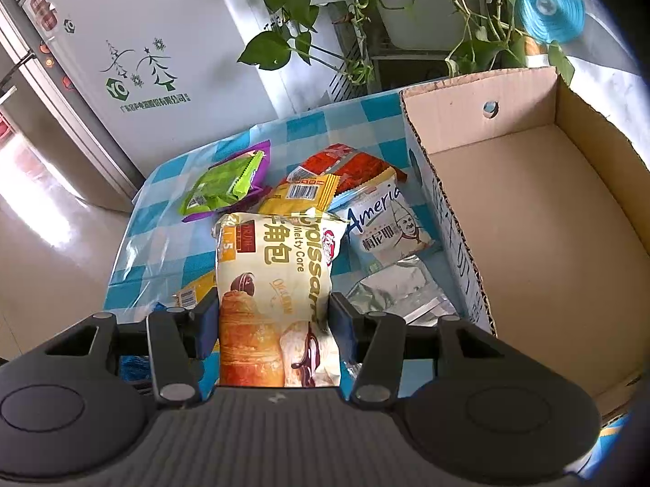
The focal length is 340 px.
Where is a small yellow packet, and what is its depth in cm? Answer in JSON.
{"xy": [310, 194], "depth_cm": 28.4}
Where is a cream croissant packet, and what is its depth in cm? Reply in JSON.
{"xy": [272, 262], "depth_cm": 13.0}
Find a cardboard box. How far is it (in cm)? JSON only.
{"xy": [537, 193], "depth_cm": 23.3}
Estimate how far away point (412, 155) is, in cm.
28.6
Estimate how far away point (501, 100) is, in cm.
26.3
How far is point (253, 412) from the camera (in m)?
0.051
